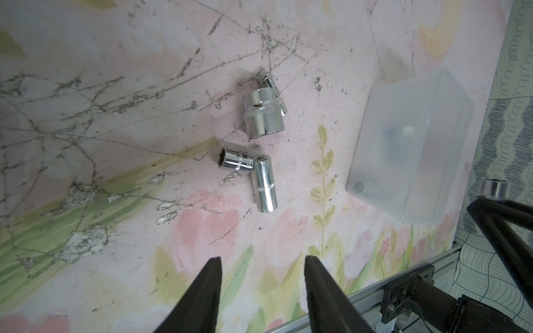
1. From the wrist camera, does the small knurled socket at column 235, row 161 show up left or right of the gripper?
left
2. Which sits nearest the claw tips: the wide socket at column 264, row 118 or the thin socket at column 274, row 86?
wide socket
3. Find: distance between gripper tips and the tall plain socket at column 264, row 185. Use cm. Just the number.
7
4. Compute the up-down displacement of the small knurled socket at column 235, row 161 from the gripper's pointing axis in the end effector's frame. Use cm.
up: 2
5. Tell me how much farther the gripper must advance to line up with the small knurled socket at column 235, row 161. Use cm. Just the number.
7
